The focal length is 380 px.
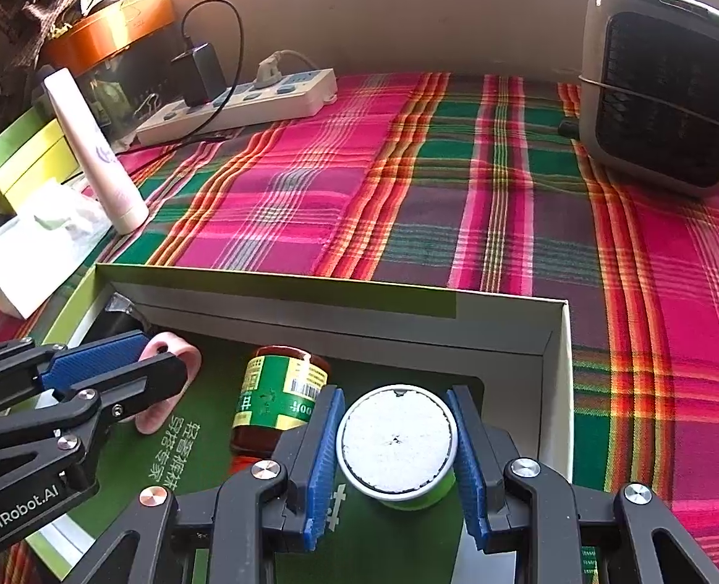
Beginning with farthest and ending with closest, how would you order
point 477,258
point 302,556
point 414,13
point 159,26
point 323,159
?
1. point 159,26
2. point 414,13
3. point 323,159
4. point 477,258
5. point 302,556

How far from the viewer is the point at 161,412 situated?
15.0cm

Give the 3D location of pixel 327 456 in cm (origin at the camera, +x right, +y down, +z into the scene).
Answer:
(-0.9, 4.1, 9.0)

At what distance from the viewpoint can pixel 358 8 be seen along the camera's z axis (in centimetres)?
37.2

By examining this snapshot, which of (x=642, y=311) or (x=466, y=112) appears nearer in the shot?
(x=642, y=311)

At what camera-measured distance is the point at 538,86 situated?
1.019ft

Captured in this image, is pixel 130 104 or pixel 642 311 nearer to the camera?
pixel 642 311

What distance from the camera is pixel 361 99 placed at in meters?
0.338

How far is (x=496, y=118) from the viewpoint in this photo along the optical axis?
273 millimetres

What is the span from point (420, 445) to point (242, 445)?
0.192 feet

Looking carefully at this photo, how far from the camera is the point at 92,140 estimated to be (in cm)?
20.7

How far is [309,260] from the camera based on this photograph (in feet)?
0.654

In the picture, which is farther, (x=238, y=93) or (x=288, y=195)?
(x=238, y=93)

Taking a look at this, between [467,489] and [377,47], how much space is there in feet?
1.563

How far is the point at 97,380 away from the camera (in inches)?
4.49

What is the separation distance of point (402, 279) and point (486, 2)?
351 mm

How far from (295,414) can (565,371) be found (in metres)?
0.084

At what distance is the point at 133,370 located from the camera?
0.414 ft

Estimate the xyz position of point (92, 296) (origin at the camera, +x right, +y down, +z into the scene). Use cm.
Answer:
(-15.9, 0.2, 18.5)

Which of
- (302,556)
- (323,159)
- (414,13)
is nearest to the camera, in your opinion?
(302,556)

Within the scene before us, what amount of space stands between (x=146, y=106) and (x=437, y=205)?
21.94 inches

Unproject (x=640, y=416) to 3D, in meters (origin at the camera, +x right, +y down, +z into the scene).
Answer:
(0.107, 0.048, 0.111)

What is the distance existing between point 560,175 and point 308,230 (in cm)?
16.3
